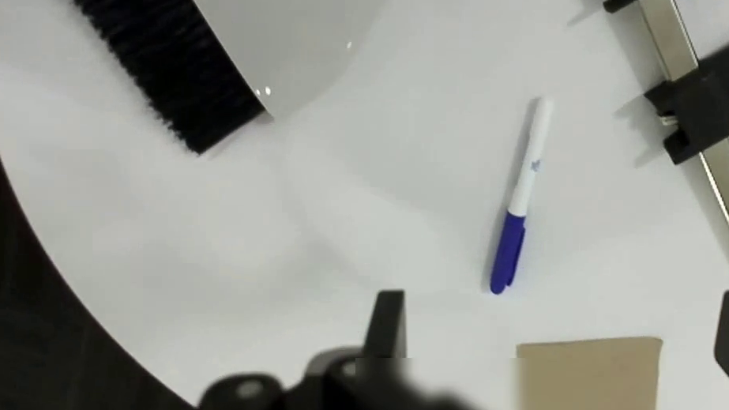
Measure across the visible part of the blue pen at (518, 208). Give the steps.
Real size ≈ 13.7 cm
Edge pixels: (498, 294), (546, 97)
Size in the image = √((546 − 498)² + (294 − 97)²) = 203 px
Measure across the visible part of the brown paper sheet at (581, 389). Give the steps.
Real size ≈ 10.8 cm
Edge pixels: (520, 390), (657, 389)
Size in the image = √((657 − 520)² + (390 − 389)²) = 137 px
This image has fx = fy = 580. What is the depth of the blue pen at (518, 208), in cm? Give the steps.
Depth = focal length × real size ÷ size in the image = 580 × 13.7 ÷ 203 = 39.1 cm
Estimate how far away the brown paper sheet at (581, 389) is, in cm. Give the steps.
Depth = focal length × real size ÷ size in the image = 580 × 10.8 ÷ 137 = 45.7 cm
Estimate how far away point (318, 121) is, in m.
0.347
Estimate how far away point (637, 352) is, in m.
0.440
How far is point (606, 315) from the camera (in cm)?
42.1
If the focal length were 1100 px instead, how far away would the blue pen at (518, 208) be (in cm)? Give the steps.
Depth = focal length × real size ÷ size in the image = 1100 × 13.7 ÷ 203 = 74.2 cm
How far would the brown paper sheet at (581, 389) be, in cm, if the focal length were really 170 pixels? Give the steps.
Depth = focal length × real size ÷ size in the image = 170 × 10.8 ÷ 137 = 13.4 cm
